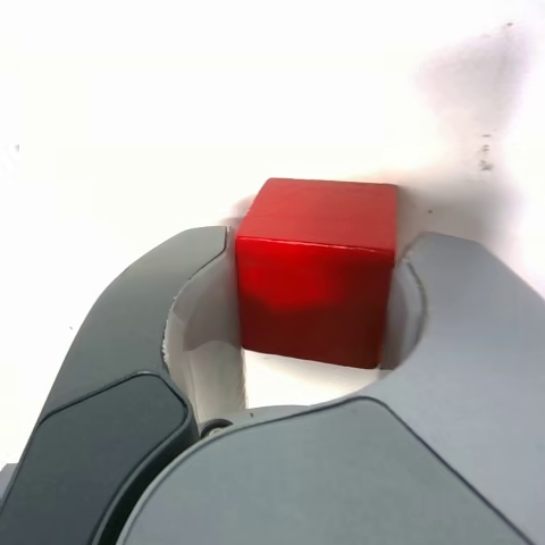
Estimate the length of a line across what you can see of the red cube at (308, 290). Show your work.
Physical size ≈ 5.4 cm
Endpoints: (299, 358), (324, 180)
Apparent size = √((324 - 299)² + (358 - 180)²) = 180 px
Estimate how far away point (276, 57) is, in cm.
12.3
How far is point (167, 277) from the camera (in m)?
0.096
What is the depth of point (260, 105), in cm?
13.2
